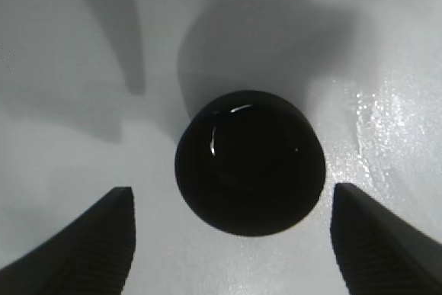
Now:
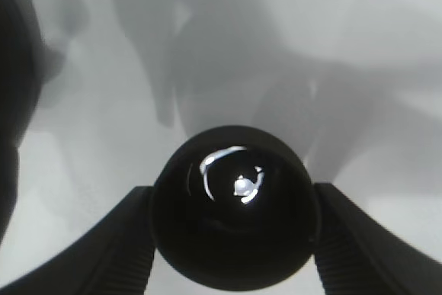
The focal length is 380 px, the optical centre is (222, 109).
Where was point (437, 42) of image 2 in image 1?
out of view
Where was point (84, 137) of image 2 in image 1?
out of view
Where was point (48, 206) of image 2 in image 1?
out of view
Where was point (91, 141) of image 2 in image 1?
out of view
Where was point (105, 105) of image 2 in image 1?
out of view
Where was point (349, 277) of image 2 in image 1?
on the gripper
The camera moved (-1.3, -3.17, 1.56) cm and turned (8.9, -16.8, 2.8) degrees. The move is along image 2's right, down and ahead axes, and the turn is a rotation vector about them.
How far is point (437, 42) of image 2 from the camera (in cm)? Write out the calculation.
Same point in image 1: out of view, so can't triangulate
Depth by eye ≈ 12.7 cm
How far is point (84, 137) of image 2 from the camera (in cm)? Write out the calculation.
Same point in image 1: out of view, so can't triangulate
Depth by eye ≈ 18.4 cm
